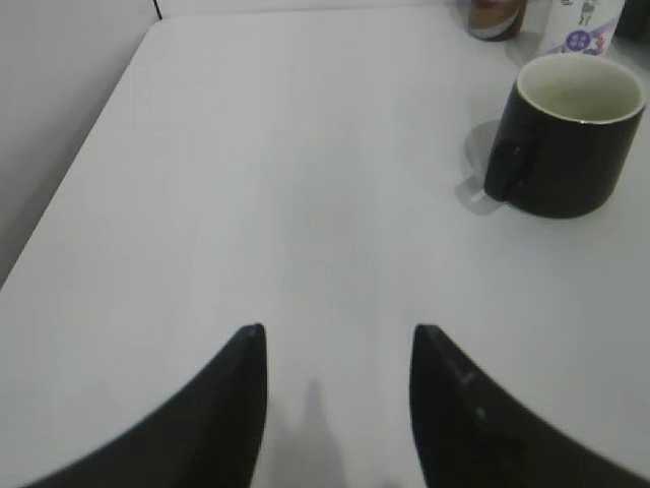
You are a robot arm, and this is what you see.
Does the gap between the lens and the spot at pixel column 178, row 464 exceed 1 inch? Return a boolean.
true
Need to know the nearer one: the spot at pixel column 468, row 103 or the spot at pixel column 82, row 469.
spot at pixel column 82, row 469
Can you tell how far the spot at pixel column 103, row 339 is from the camera, in inches? Number only.
12.8
